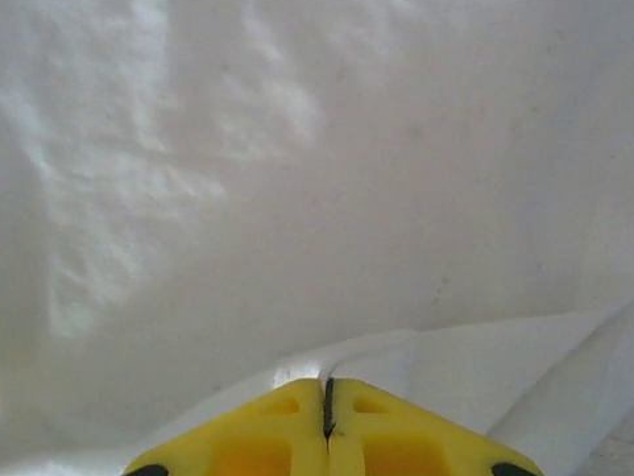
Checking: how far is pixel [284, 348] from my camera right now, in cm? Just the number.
19.7
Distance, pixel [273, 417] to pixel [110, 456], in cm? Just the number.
18.3
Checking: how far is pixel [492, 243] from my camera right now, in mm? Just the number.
171
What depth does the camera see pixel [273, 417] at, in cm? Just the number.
7.7
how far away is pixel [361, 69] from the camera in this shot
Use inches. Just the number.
7.0
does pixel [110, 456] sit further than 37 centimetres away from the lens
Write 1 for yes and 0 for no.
0
